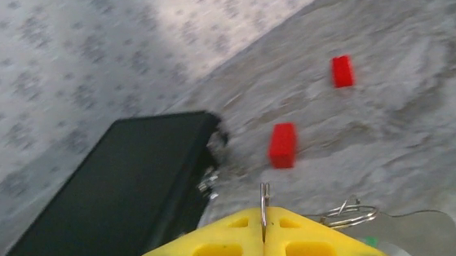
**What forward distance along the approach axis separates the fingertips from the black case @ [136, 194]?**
22.8 cm or so.

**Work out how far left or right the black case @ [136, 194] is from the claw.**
Estimate: 14.9 cm left.

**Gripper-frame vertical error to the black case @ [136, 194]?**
Shift 18.9 cm down.

